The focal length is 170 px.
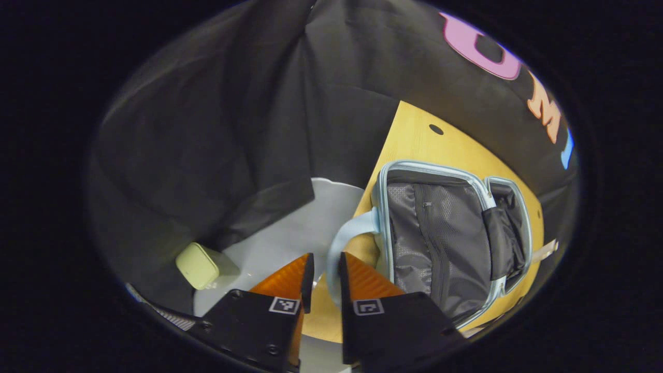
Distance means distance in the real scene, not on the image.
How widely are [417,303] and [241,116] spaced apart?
0.555 meters

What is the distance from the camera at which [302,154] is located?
0.761 metres

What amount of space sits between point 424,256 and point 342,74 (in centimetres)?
65.1

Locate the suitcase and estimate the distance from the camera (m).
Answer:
(441, 238), 0.189 m

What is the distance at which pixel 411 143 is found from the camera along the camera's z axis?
368 millimetres

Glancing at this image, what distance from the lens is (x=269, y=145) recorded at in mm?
584

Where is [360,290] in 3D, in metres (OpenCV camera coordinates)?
(0.017, 0.067, 0.078)

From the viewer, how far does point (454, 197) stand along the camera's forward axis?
22.3 cm

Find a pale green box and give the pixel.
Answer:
(198, 265)

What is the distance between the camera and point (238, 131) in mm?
423

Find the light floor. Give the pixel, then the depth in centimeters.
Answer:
(290, 233), 83.0 centimeters

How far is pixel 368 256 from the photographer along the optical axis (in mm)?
185

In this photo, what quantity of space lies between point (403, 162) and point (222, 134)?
0.449 m

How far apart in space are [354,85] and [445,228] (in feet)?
1.973

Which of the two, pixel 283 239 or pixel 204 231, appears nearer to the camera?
pixel 204 231

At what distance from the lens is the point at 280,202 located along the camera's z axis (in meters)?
0.811

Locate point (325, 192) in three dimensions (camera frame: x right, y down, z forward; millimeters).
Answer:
(-36, 22, 1027)

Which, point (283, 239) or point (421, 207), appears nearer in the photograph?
point (421, 207)

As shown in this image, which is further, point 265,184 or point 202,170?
point 265,184

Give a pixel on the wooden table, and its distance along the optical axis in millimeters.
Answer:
(414, 140), 379 millimeters

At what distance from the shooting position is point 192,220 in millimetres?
391
